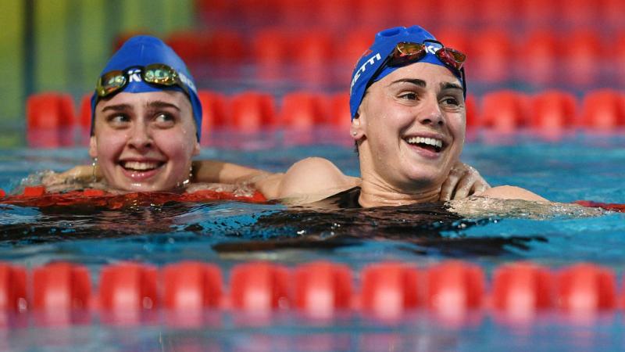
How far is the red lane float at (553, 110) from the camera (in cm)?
1567.2
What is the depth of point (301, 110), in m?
16.078
